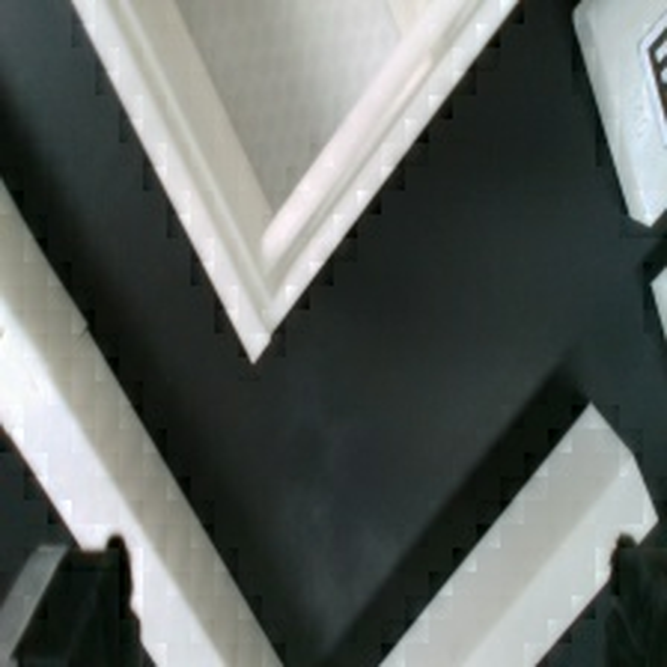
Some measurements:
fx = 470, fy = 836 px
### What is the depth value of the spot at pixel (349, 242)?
7.5 inches

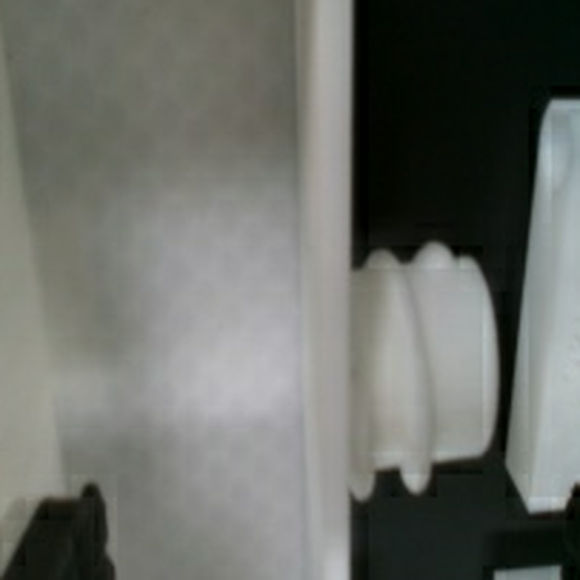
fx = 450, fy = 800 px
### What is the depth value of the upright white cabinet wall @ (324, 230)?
2.3 inches

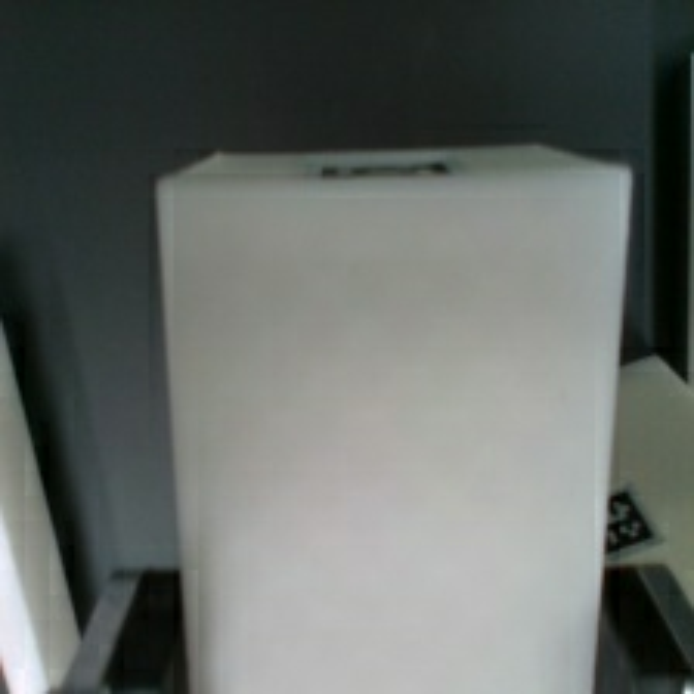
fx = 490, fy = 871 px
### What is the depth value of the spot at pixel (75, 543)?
10.9 inches

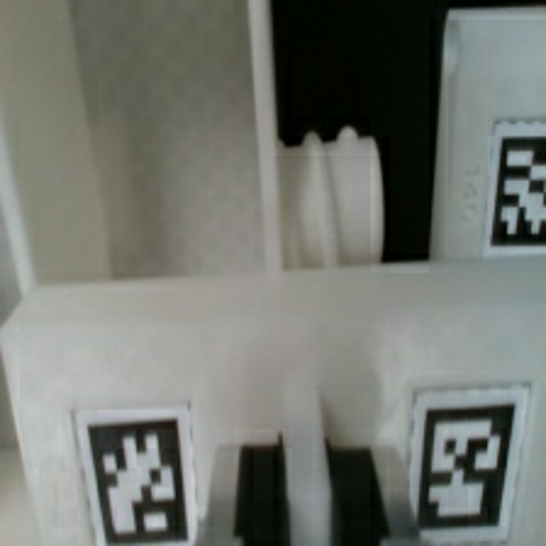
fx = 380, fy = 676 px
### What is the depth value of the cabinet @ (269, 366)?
2.9 inches

